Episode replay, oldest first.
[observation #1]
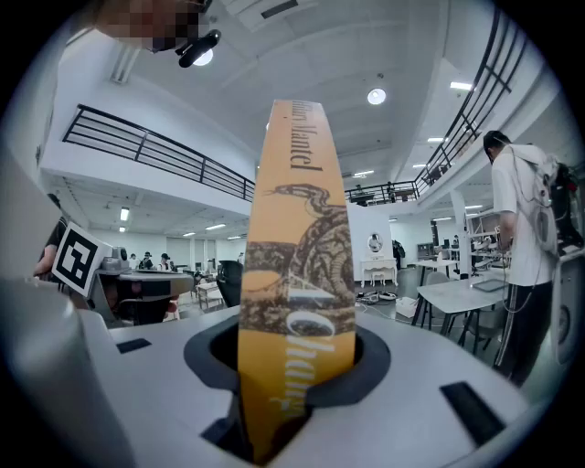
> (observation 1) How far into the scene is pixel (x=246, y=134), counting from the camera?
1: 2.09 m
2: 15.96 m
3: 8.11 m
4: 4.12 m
4
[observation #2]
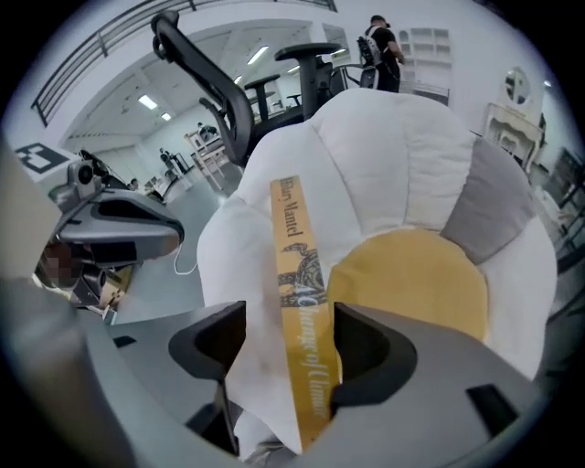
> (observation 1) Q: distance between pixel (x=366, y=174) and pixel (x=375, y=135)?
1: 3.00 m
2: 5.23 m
1
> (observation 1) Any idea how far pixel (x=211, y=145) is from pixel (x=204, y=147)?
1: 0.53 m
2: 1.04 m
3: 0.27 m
3
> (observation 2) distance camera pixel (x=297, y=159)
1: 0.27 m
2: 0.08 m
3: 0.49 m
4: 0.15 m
1
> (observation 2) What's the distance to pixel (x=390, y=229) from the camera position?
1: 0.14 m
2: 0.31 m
2
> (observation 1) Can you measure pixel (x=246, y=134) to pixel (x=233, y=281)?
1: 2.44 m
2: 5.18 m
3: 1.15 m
2
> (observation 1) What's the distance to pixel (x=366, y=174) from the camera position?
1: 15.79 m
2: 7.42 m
2
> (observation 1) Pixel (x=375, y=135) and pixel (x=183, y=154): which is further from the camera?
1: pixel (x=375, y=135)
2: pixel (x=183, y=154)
1
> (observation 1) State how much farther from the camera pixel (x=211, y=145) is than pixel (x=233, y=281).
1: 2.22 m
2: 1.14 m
1
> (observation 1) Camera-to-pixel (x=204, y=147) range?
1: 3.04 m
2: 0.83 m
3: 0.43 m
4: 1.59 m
1
